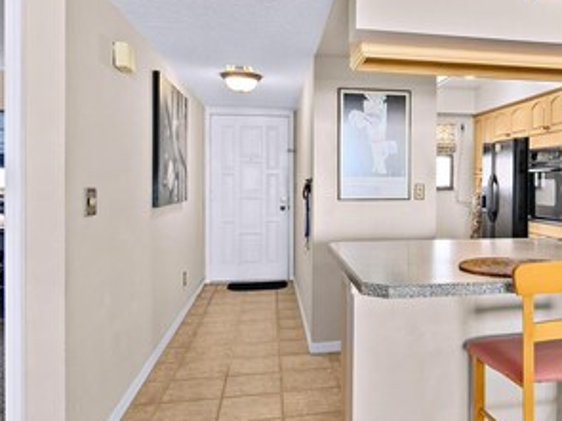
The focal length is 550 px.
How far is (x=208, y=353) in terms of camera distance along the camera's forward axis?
4049mm

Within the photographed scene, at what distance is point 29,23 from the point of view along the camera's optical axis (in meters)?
2.30

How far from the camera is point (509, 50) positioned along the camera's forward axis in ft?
7.06

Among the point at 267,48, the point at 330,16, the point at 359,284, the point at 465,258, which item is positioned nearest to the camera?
the point at 359,284

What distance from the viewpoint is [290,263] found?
21.7 ft

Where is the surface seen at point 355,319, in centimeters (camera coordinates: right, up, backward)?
(28, -40, -201)

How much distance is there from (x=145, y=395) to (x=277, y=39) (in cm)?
220

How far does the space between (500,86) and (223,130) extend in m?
3.17

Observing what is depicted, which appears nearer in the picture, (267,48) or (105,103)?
(105,103)

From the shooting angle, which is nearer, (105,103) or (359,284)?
(359,284)

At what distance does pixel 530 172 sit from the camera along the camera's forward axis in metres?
4.87

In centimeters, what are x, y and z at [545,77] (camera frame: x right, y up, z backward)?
(128, 65, -243)

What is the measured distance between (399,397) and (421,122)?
2261 millimetres

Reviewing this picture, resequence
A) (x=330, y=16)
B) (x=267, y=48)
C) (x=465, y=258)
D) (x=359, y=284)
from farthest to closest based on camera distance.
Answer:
(x=267, y=48) → (x=330, y=16) → (x=465, y=258) → (x=359, y=284)

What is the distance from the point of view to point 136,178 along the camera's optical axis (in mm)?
3394

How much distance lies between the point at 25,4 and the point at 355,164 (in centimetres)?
211

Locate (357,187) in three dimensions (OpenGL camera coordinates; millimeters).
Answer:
(548, 160, -3779)

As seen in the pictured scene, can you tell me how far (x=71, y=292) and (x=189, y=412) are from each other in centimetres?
105

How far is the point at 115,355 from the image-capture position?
3.02 meters

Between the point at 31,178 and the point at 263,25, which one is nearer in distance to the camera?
the point at 31,178

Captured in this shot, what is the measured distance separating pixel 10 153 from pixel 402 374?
1.69m

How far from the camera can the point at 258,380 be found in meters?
3.47

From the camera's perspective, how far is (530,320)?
1484 mm
